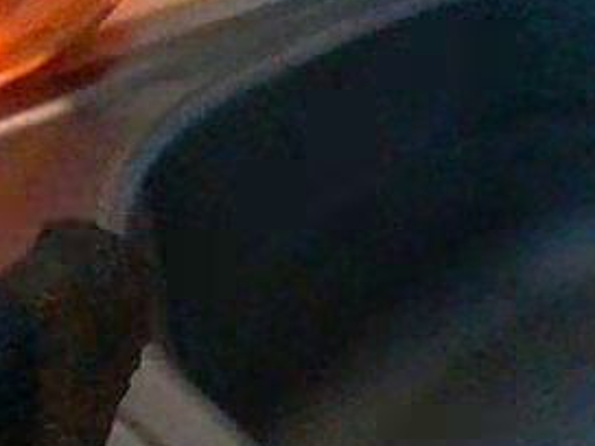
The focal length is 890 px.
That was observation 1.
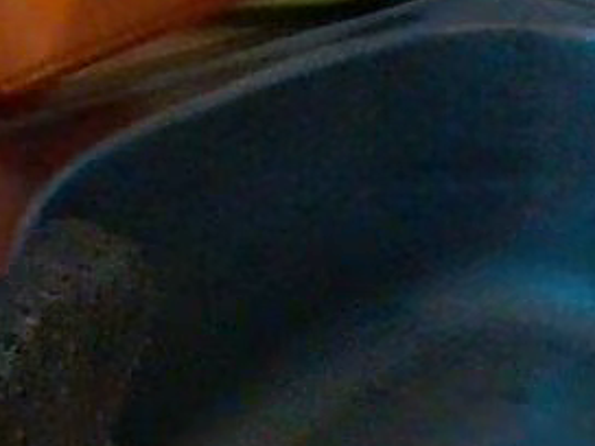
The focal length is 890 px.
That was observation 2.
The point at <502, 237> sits 48.0 cm from the camera.
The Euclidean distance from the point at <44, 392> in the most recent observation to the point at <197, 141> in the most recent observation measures 26.1 cm.
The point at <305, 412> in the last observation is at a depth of 42.2 cm.
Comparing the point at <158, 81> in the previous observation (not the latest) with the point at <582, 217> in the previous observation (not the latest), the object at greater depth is the point at <582, 217> in the previous observation (not the latest).
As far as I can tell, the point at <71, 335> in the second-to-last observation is 8.3 cm from the camera.
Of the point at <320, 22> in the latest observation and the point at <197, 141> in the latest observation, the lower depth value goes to the point at <197, 141> in the latest observation.
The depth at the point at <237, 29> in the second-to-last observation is 32.4 cm.
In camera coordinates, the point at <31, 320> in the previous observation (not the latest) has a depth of 7.8 cm.
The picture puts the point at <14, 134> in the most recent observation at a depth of 29.3 cm.
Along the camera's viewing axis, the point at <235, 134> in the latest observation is 34.9 cm out.
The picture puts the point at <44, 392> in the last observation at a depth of 7.7 cm.
